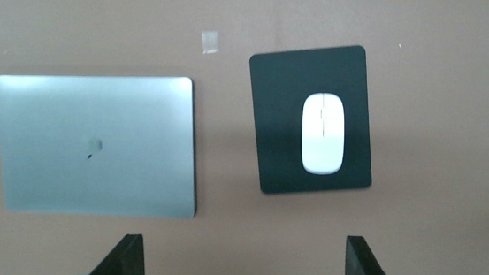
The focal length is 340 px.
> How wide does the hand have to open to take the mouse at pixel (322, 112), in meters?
0.058 meters
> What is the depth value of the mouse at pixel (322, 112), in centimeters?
47.5 centimeters
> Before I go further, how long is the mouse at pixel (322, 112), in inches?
4.6 inches
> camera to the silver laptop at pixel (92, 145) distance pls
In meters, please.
0.508 meters
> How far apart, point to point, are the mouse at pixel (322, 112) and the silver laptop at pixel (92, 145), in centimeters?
34.2 centimeters
